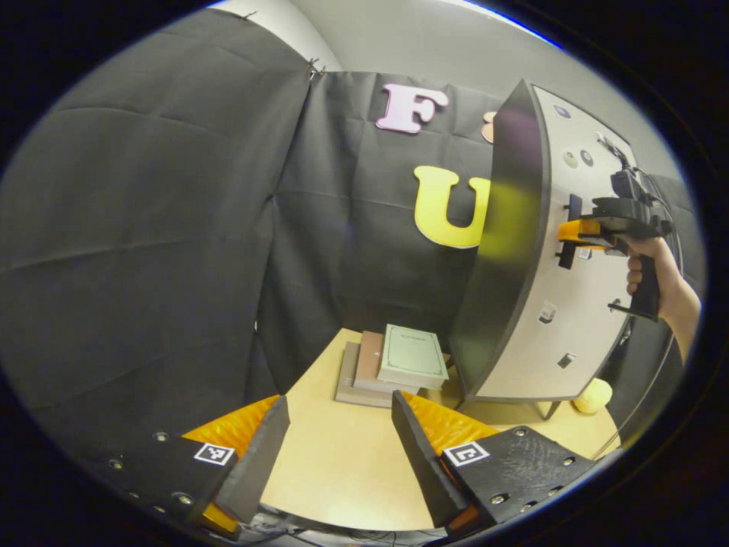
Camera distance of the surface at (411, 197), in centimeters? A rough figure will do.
Roughly 83cm from the viewpoint.
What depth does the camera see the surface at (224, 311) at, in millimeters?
I'd say 694mm.
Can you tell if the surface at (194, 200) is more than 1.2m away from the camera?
No.
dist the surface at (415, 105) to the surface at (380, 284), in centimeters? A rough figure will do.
Straight line: 89cm.
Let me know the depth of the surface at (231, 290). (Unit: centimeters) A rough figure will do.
Roughly 71cm from the viewpoint.
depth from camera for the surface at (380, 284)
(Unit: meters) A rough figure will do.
About 0.88m from the camera.
